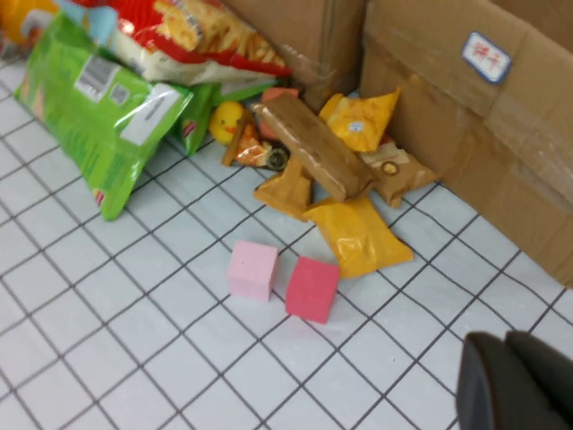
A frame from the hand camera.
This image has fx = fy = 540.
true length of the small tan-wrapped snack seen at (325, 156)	11.8cm
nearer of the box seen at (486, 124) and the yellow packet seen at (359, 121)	The box
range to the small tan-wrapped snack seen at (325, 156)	47.3cm
